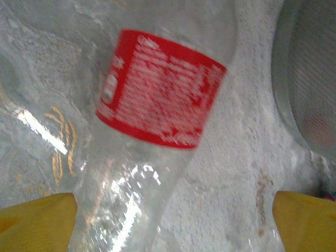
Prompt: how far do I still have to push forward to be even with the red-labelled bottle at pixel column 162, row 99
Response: 2.0 centimetres along the approach axis.

